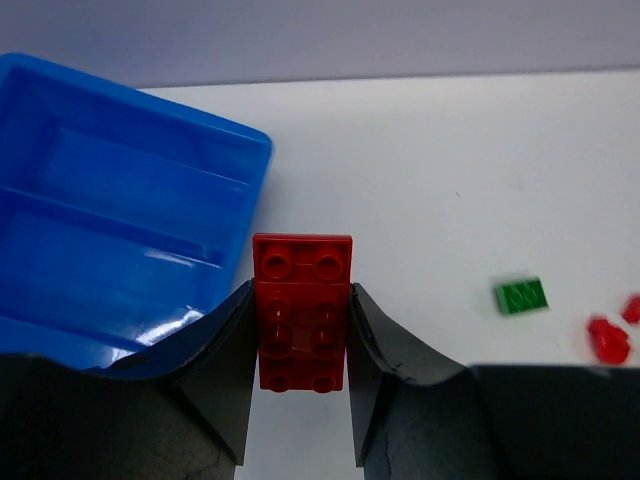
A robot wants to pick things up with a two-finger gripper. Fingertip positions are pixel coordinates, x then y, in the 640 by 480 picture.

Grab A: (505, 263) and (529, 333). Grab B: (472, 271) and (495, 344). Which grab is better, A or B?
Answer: A

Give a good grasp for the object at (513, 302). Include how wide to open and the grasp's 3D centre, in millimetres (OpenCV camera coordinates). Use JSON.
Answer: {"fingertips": [[508, 273], [522, 324]], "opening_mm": 52, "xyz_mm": [197, 56, 389]}

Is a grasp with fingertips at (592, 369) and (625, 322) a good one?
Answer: Yes

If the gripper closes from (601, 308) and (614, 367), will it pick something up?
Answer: Yes

